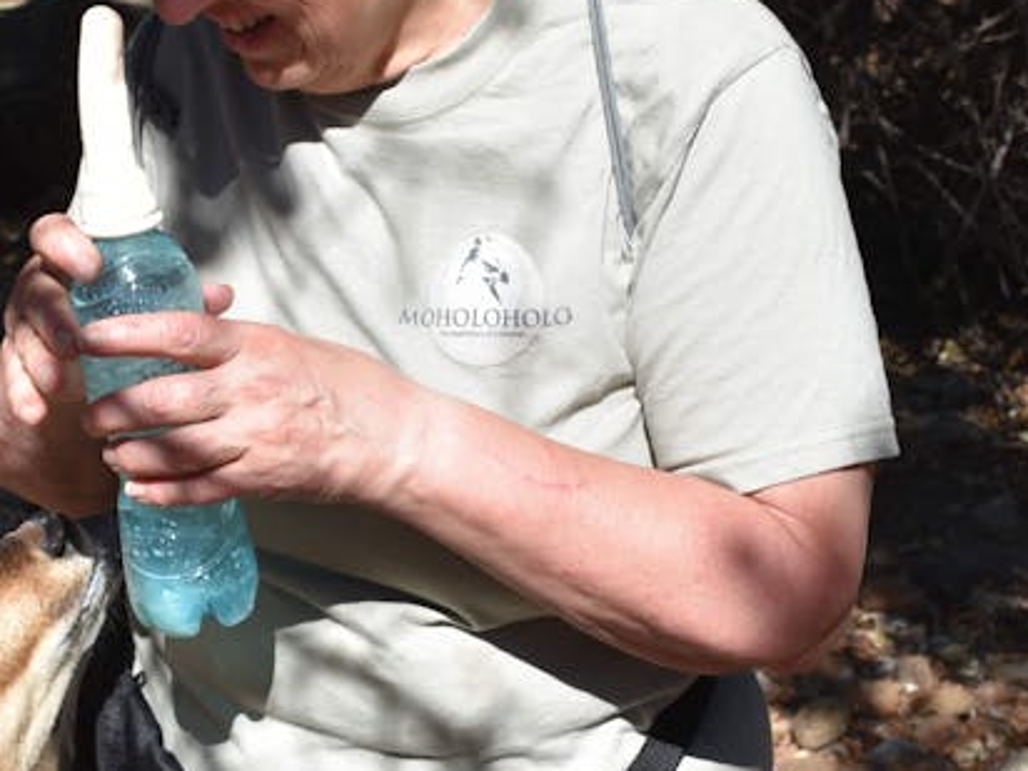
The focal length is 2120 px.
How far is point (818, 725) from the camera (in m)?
5.64
